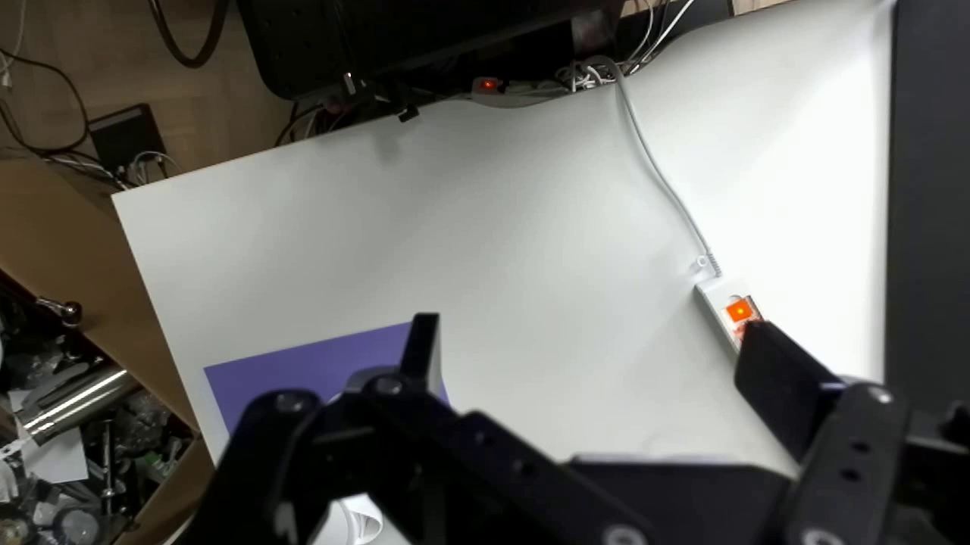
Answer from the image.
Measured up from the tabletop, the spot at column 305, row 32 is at 11 centimeters.
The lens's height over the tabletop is 63 centimeters.
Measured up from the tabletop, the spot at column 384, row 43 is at 11 centimeters.
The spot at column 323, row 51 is 11 centimeters above the tabletop.
